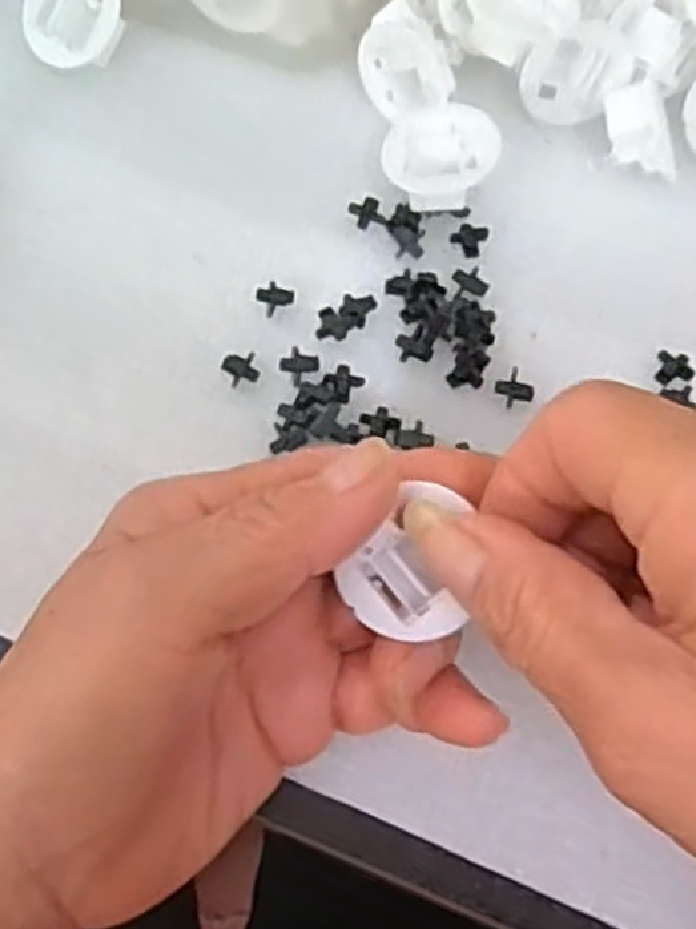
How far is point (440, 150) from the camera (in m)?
0.292
